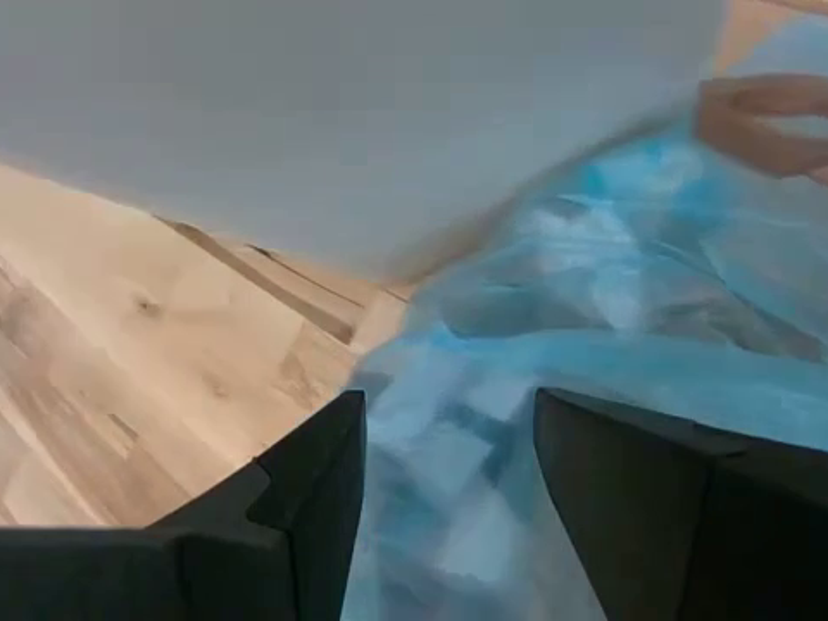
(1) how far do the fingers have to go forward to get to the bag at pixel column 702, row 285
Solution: 8.3 centimetres forward.
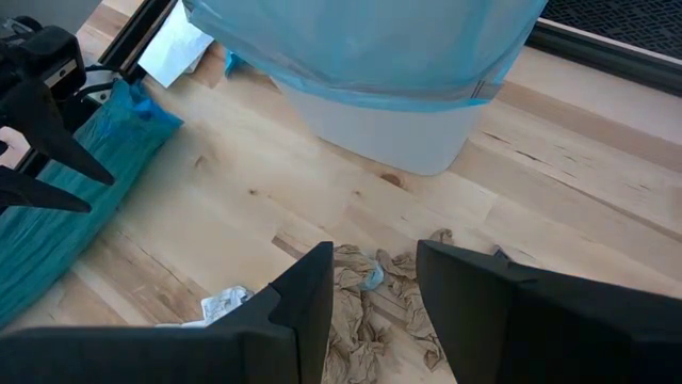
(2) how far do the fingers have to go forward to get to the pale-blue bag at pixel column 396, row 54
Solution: 8.4 centimetres forward.
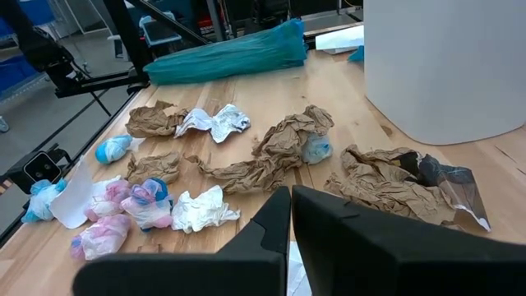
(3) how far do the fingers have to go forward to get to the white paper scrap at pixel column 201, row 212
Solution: 14.7 centimetres forward.
